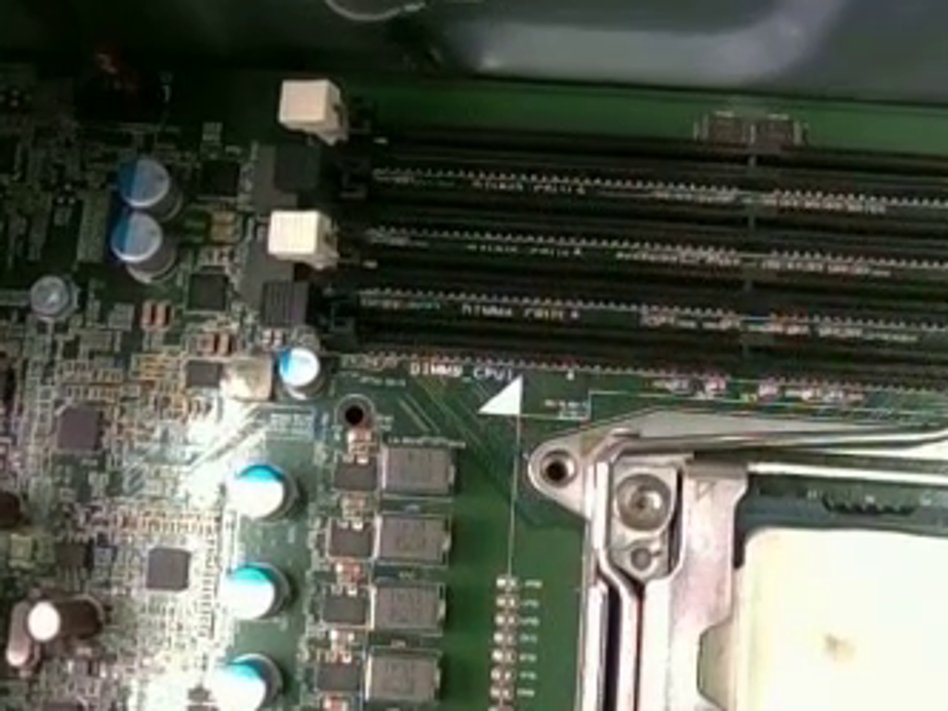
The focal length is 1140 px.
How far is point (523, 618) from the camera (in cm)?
17.2
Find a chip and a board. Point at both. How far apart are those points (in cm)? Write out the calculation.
Chip: at (418, 469), depth ≈ 16.9 cm
Board: at (4, 155), depth ≈ 18.5 cm
Offset in the image plane ≈ 8.5 cm
Depth offset = 18.5 - 16.9 = 1.6 cm
Distance = √(offset in the image plane² + depth offset²) = √(8.5² + 1.6²) = 8.6 cm
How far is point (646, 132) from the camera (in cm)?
18.2
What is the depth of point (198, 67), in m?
0.187
